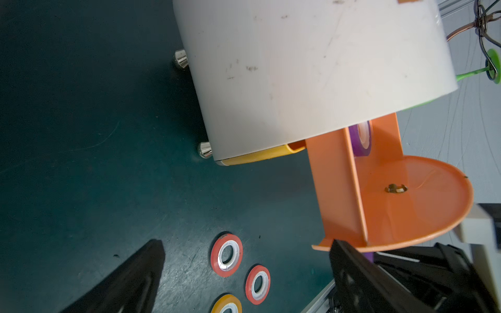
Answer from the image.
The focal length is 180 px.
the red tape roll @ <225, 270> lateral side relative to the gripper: left
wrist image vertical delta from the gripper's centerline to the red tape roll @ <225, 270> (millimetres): 174 down
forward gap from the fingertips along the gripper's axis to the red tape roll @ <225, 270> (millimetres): 95
